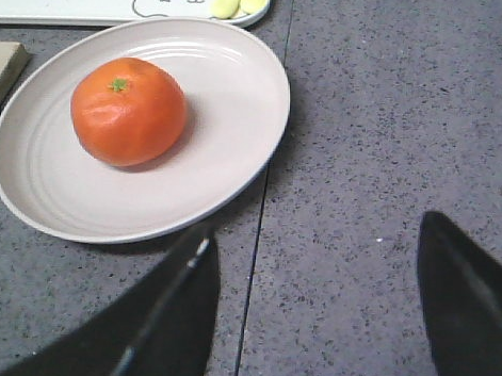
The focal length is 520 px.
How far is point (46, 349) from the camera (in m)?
0.069
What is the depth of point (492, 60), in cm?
39.3
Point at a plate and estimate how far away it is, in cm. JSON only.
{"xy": [232, 115], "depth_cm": 37.4}
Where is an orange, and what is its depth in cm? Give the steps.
Location: (128, 111)
Edges: (81, 143), (175, 80)
Span in pixels = sqrt((175 - 81)**2 + (143 - 80)**2) = 113 px
Actual span ~ 7.0 cm
Distance from the camera = focal length * actual span / span in pixels = 520 * 7.0 / 113 = 32.2 cm
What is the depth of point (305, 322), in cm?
27.0
